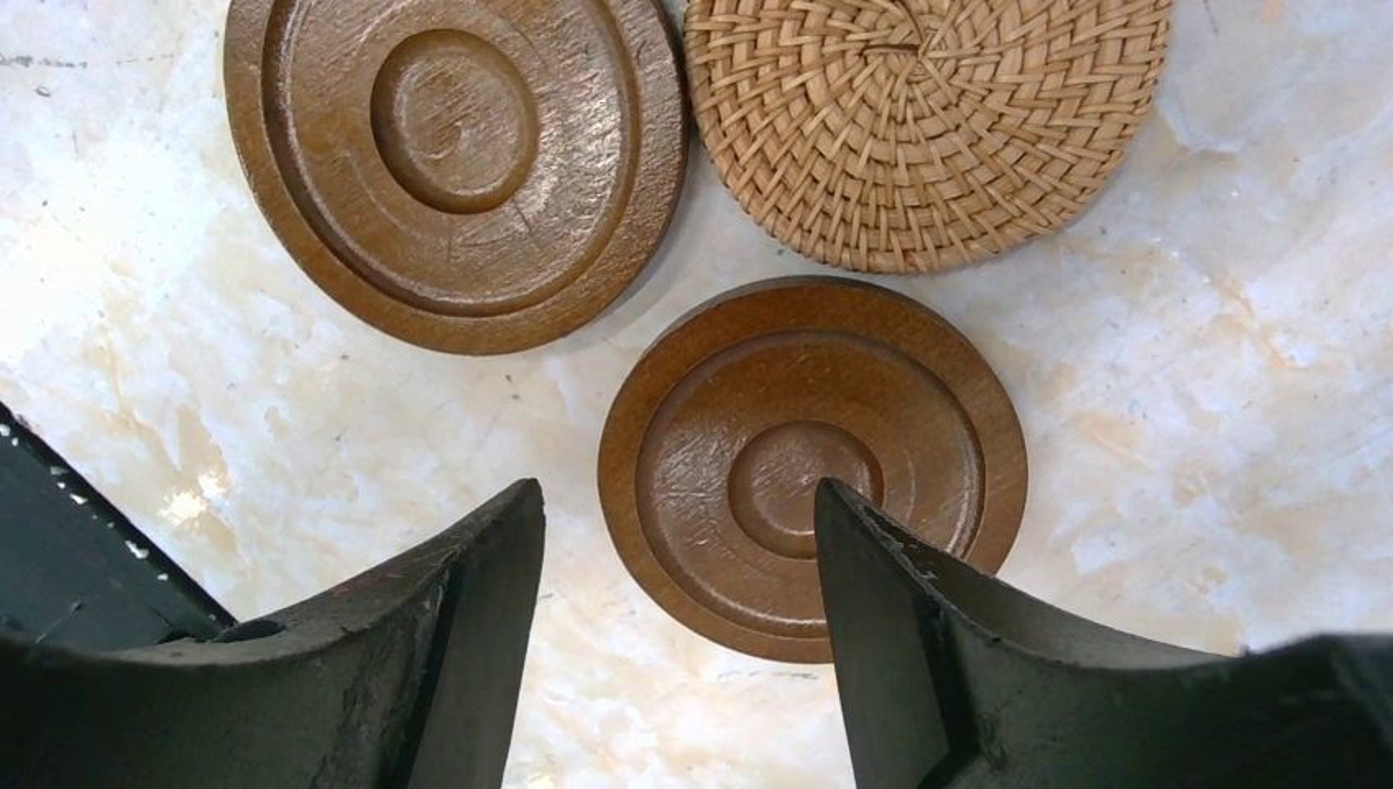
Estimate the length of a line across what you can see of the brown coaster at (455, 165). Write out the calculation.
True span: about 10.8 cm
Opposite edges: (248, 176), (682, 176)
Apparent span = 682 - 248 = 434 px
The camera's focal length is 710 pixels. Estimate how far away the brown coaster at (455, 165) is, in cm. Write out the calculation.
Depth = focal length * true span / apparent span = 710 * 10.8 / 434 = 17.7 cm
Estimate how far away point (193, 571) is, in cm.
23.6
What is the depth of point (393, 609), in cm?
8.1
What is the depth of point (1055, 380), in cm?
17.6
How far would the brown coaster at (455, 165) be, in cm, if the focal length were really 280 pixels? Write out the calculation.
Depth = focal length * true span / apparent span = 280 * 10.8 / 434 = 7.0 cm
